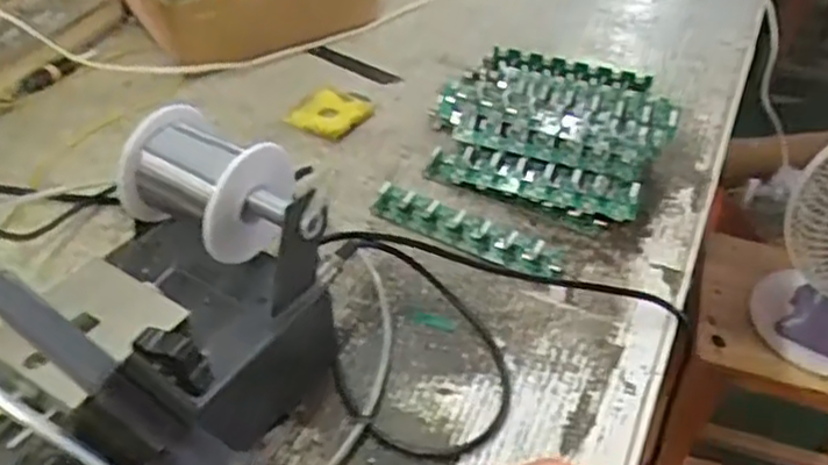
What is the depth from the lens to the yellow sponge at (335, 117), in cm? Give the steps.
Edges: (285, 121), (373, 106)
True span across the line of sight ≈ 7.4 cm
Span in the image = sqrt((373 - 285)^2 + (121 - 106)^2) = 89 px
Focal length ≈ 790 px
Distance from the camera = focal length * true span / span in the image = 790 * 7.4 / 89 = 65.7 cm
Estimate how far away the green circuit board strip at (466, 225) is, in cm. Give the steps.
Edges: (376, 198), (563, 268)
True span across the line of sight ≈ 13.9 cm
Span in the image = sqrt((563 - 376)^2 + (268 - 198)^2) = 200 px
Distance from the camera = focal length * true span / span in the image = 790 * 13.9 / 200 = 54.9 cm
